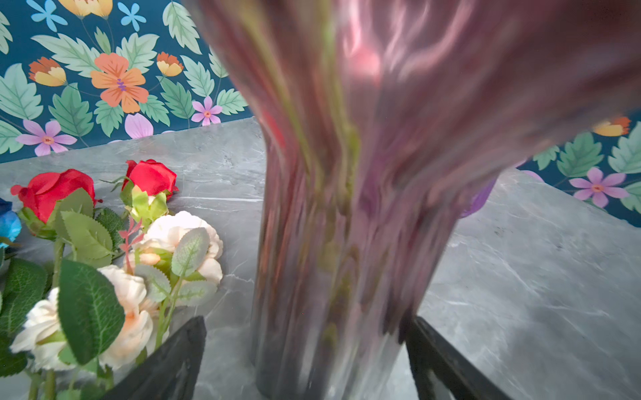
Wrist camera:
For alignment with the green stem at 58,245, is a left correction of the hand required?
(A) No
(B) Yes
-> B
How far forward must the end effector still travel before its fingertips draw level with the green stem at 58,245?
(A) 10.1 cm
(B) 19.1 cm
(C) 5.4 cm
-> A
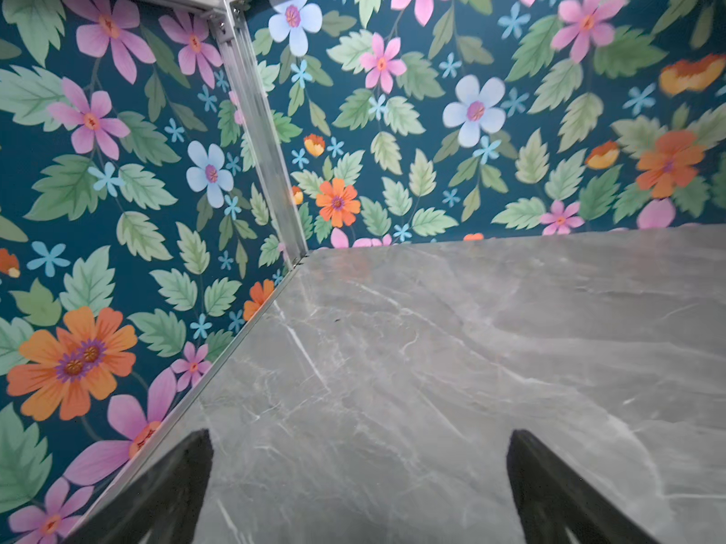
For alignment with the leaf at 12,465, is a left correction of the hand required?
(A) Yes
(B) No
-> A
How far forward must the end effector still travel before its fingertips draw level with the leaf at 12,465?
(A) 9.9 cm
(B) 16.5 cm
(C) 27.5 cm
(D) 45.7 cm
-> A
